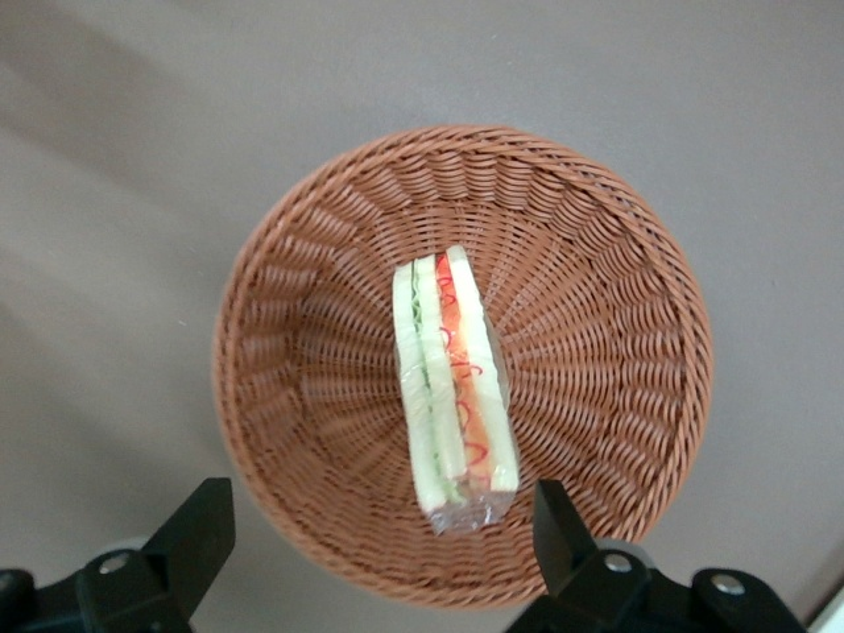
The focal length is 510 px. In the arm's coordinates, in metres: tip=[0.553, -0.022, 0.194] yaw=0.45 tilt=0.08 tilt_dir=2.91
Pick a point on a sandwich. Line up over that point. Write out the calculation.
Sandwich: pixel (452, 383)
Spot straight below the gripper: (411, 407)
Error right in the image ≈ 0.020 m
Error up in the image ≈ 0.011 m
Image right, in the arm's axes = (cos(yaw), sin(yaw)) = (cos(0.45), sin(0.45)) = (0.900, 0.435)
Image up, in the arm's axes = (-sin(yaw), cos(yaw)) = (-0.435, 0.900)
Move = error right × image right + error up × image up = 0.020 × (0.900, 0.435) + 0.011 × (-0.435, 0.900) = (0.013, 0.019) m
Goal = tip + move = (0.553, -0.022) + (0.013, 0.019) = (0.566, -0.003) m
Distance to move = √(0.013² + 0.019²) = 0.023 m
Lined up before moving (within 0.02 m)? 0.023 ≥ 0.02, so no
